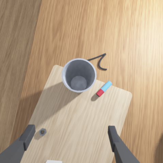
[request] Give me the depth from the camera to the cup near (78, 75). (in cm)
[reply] I'd say 38.8 centimetres.
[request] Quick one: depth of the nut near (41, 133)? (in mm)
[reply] It's roughly 360 millimetres from the lens.
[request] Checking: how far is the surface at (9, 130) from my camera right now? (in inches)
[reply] I'd say 49.7 inches.
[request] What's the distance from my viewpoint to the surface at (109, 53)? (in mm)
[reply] It's 412 millimetres away.
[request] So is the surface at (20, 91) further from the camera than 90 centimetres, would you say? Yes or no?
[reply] Yes
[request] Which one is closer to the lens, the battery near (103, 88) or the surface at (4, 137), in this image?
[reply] The battery near (103, 88) is closer.
